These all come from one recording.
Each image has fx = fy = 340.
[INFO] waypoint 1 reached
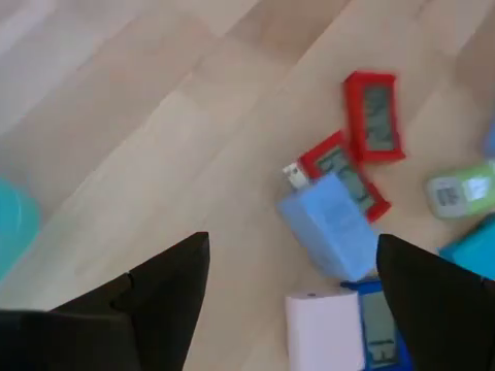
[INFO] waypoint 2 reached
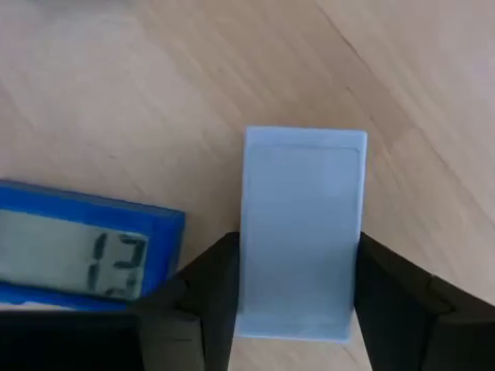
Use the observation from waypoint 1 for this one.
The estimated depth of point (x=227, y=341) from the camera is twenty centimetres.
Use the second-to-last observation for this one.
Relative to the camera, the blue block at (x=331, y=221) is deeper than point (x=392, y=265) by eight centimetres.
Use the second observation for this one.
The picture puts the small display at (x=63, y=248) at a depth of ten centimetres.
